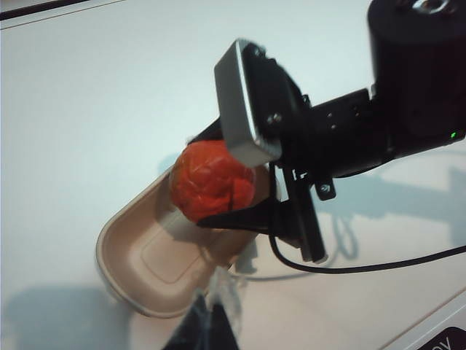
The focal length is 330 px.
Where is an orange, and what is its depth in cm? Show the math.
Location: (211, 183)
Edges: (199, 142), (220, 213)
Span in the image = sqrt((220 - 199)**2 + (213 - 142)**2) = 74 px
Physical span ~ 6.1 cm
Distance = focal length * physical span / span in the image = 330 * 6.1 / 74 = 27.2 cm
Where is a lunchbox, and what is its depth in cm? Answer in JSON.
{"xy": [120, 273], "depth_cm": 31.9}
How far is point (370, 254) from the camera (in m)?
0.388
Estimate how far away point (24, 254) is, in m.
0.337
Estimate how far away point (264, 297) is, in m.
0.354
